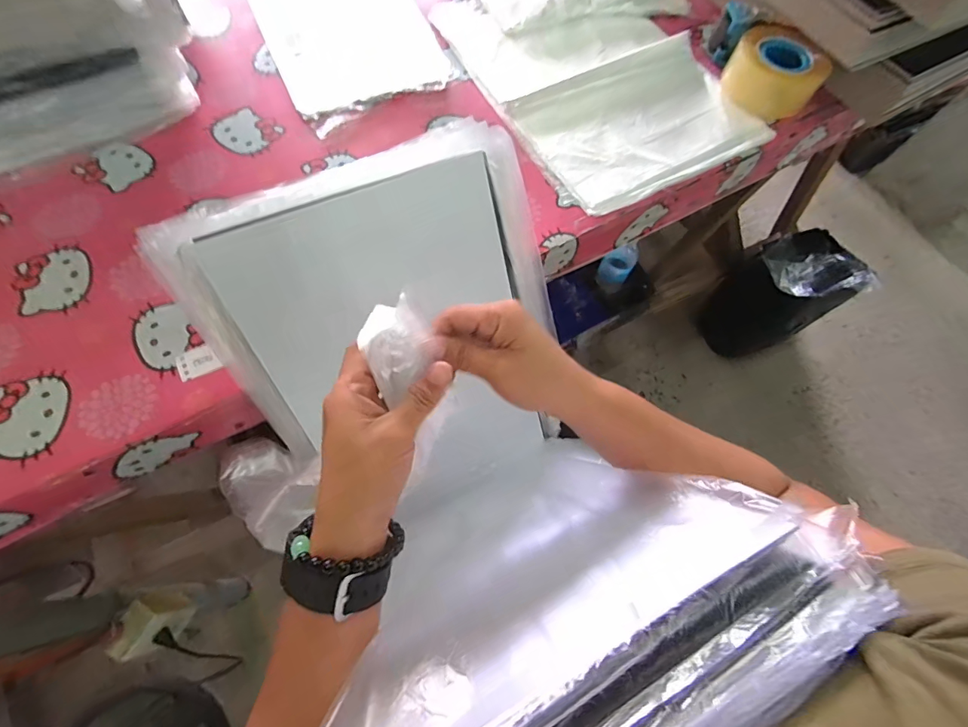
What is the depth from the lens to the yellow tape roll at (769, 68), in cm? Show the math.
Edge pixels: (795, 34), (742, 110)
Real size across the view ~ 13.3 cm
Size in pixels = sqrt((795 - 742)**2 + (110 - 34)**2) = 93 px
Focal length ~ 430 px
Distance from the camera = focal length * real size / size in pixels = 430 * 13.3 / 93 = 61.5 cm
